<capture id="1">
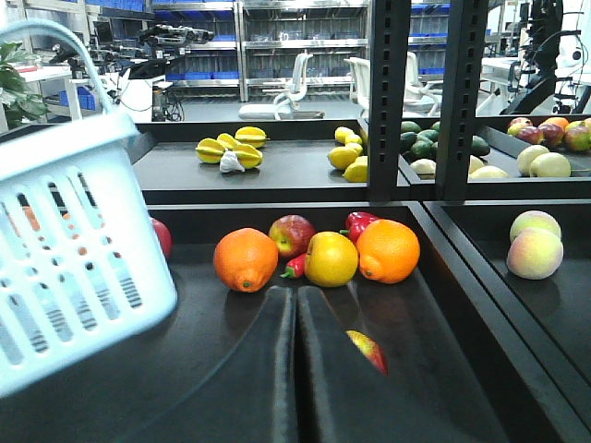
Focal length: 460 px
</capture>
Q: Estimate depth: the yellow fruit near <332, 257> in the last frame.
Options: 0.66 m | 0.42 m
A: 0.66 m
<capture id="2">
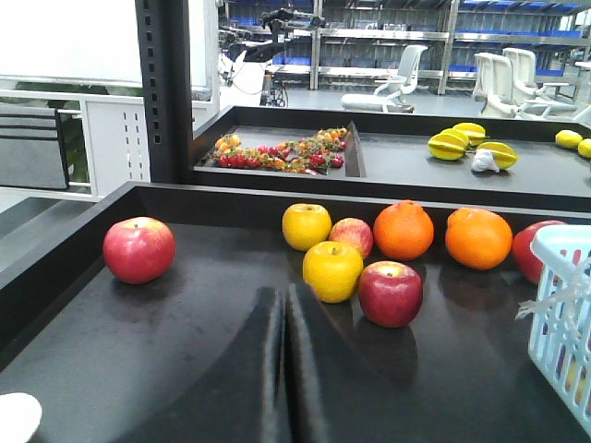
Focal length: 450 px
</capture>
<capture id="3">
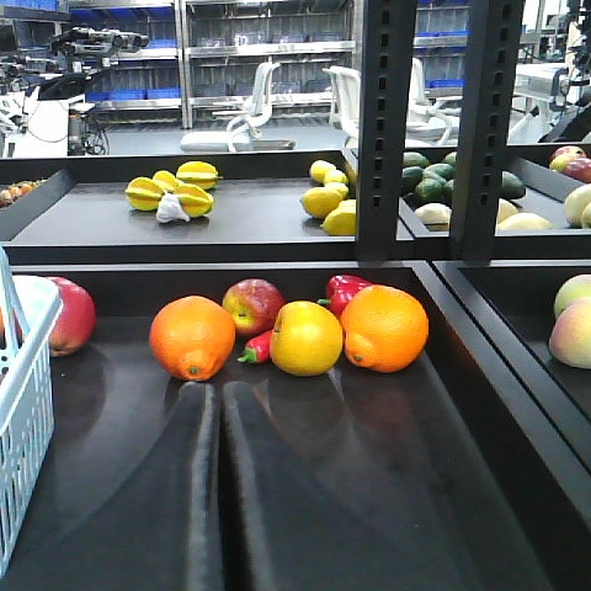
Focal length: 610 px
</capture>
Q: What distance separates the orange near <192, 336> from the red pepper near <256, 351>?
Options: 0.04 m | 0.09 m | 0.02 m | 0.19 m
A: 0.09 m
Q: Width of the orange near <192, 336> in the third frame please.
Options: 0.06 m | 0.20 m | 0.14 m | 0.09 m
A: 0.09 m
